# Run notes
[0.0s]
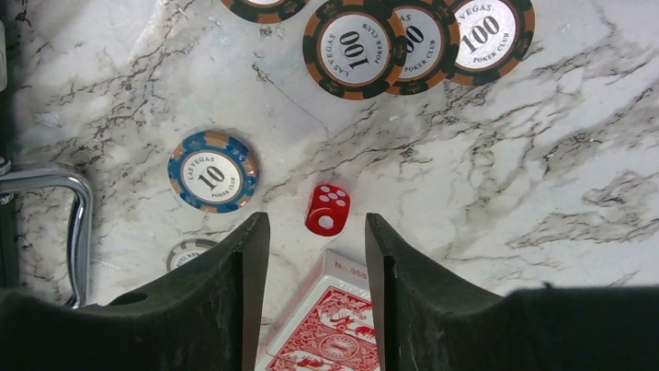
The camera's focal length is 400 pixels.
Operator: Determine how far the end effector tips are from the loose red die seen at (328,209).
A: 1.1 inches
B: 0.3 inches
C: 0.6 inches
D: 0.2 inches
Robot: A
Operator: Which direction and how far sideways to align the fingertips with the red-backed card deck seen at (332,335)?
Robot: 0.2 inches right
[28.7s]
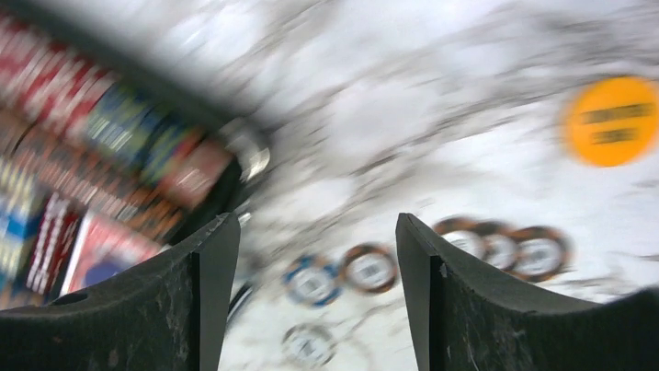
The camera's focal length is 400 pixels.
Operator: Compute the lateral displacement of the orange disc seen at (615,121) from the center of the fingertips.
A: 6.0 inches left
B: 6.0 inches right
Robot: B
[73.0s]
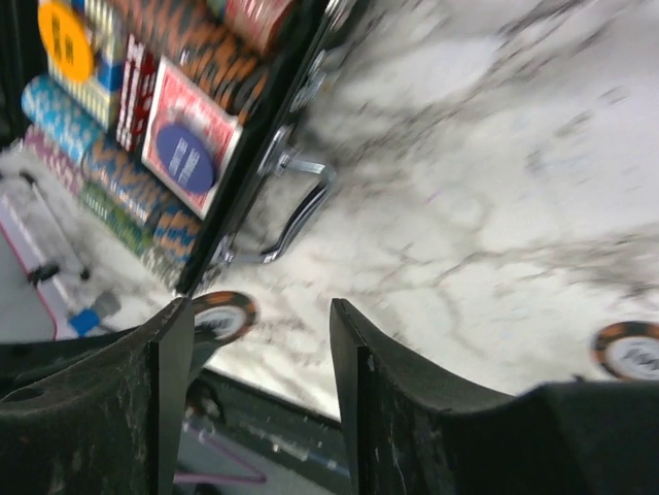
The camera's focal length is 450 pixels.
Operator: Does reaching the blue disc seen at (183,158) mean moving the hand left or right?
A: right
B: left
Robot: B
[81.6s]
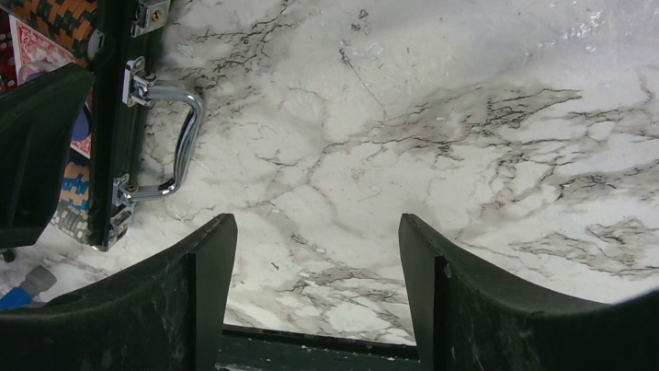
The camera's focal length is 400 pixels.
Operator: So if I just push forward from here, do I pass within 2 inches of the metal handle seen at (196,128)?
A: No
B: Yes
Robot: A
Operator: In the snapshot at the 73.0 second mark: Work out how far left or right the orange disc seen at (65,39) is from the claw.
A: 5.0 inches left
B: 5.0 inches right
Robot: A
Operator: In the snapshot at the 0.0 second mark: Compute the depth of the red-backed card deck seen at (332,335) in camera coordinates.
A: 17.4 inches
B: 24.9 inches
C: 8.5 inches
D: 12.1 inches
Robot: C
